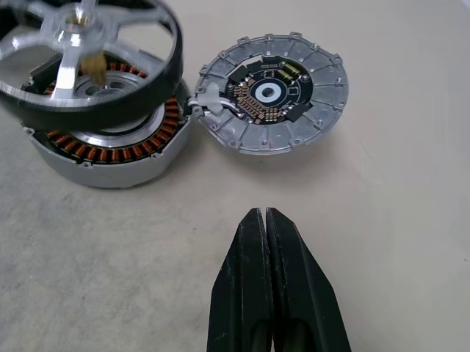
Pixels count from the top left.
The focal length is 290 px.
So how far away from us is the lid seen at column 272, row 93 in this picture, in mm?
~169 mm

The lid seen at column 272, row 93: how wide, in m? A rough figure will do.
~0.09 m

